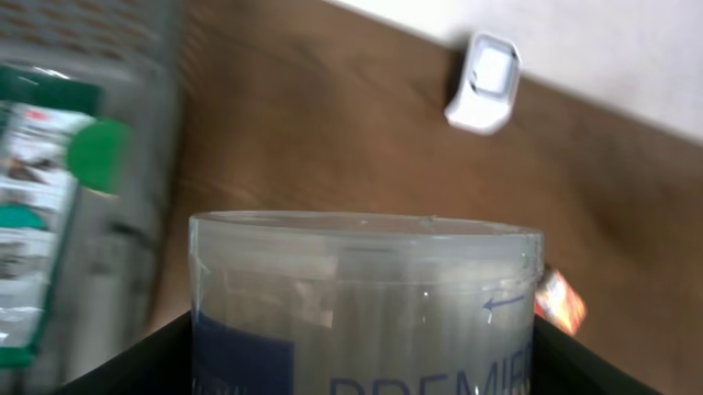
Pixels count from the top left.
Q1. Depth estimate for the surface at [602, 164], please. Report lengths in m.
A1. 0.68 metres

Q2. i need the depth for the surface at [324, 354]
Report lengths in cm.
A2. 6 centimetres

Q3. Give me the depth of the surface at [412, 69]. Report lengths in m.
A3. 0.60 metres

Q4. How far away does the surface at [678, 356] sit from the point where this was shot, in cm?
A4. 63 centimetres

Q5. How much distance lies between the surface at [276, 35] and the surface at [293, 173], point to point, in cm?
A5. 22 centimetres

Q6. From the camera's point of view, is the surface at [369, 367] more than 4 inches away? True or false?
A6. false

